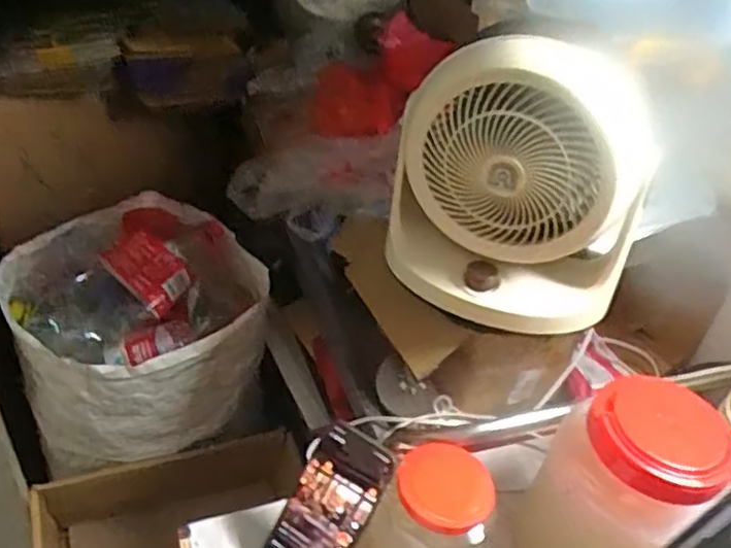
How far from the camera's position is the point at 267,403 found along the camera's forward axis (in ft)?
4.387

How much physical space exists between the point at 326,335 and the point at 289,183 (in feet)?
0.911

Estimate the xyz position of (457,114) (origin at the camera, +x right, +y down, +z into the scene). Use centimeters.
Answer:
(8.3, -14.4, 63.2)

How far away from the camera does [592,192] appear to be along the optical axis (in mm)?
649

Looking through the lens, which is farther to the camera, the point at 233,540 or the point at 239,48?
the point at 239,48

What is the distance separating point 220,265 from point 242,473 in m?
0.365

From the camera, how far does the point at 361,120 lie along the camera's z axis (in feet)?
3.080

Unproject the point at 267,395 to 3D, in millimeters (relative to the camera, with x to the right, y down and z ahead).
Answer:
(-189, 233, 1330)

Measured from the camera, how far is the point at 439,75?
0.668 m

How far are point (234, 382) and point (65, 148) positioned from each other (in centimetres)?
47.6

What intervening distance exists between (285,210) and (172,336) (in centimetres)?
25.1

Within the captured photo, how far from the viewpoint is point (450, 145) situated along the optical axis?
654 mm

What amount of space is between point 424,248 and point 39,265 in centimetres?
61.5

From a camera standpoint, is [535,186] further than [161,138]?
No

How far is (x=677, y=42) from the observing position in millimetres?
674

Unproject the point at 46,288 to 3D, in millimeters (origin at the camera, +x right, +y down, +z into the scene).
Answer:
(-474, 22, 1013)

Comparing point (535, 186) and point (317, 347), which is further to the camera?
point (317, 347)

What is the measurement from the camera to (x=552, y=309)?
759 millimetres

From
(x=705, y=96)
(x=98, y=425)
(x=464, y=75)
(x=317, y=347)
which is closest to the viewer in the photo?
(x=464, y=75)

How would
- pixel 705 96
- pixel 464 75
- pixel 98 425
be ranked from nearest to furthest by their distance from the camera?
pixel 464 75, pixel 705 96, pixel 98 425

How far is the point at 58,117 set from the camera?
1081mm

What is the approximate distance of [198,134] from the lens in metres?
1.197

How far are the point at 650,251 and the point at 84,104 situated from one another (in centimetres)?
86.9
